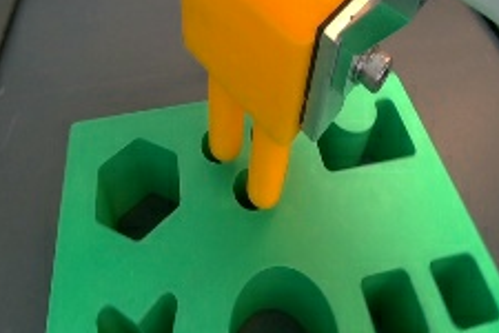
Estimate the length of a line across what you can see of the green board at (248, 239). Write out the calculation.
Actual span ~ 23.1 cm
Edges: (58, 239), (480, 239)
Span in the image = 480 - 58 = 422 px
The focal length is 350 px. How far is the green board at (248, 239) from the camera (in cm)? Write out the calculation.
Distance = focal length * actual span / span in the image = 350 * 23.1 / 422 = 19.2 cm
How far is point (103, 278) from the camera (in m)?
0.178
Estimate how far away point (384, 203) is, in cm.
20.1
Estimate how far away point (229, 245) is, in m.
0.187
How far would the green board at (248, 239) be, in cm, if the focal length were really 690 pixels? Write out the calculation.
Distance = focal length * actual span / span in the image = 690 * 23.1 / 422 = 37.8 cm
